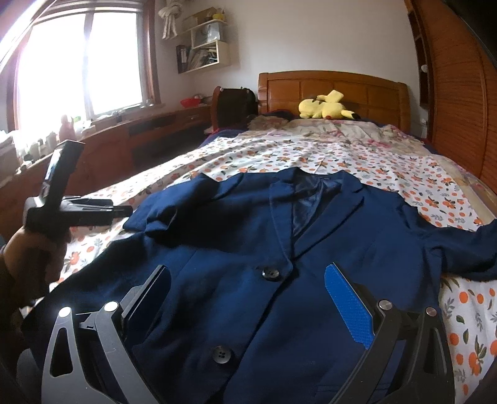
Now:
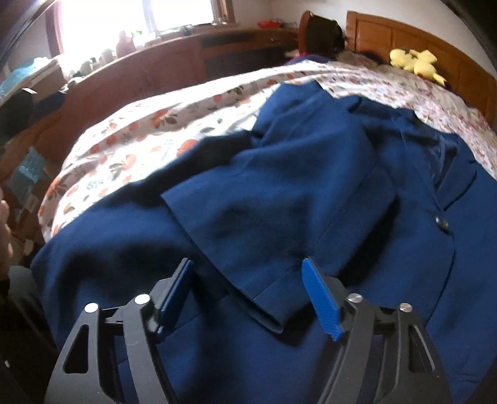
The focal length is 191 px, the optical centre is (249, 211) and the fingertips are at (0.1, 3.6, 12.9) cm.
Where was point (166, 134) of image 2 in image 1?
[97, 235]
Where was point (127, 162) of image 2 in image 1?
[73, 258]
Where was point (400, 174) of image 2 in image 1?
[254, 241]
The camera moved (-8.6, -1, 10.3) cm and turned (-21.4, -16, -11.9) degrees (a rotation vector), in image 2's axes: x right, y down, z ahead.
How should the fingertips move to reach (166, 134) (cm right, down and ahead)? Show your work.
Same point in image 1: (97, 235)
Lens distortion: too large to triangulate
Estimated depth ≈ 28.3 cm
Right of the camera ≈ -14.0 cm
Down from the camera ≈ -13.0 cm
From the fingertips = (right, down, depth) - fingertips = (-14.0, -13.0, 28.3) - (0.1, 3.6, 12.9) = (-14.1, -16.6, 15.4) cm
Between the fingers? no
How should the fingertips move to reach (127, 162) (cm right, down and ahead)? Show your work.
Same point in image 1: (73, 258)
Lens distortion: too large to triangulate
Estimated depth ≈ 23.9 cm
Right of the camera ≈ -18.4 cm
Down from the camera ≈ -7.5 cm
From the fingertips = (right, down, depth) - fingertips = (-18.4, -7.5, 23.9) - (0.1, 3.6, 12.9) = (-18.5, -11.1, 11.0) cm
Between the fingers? no
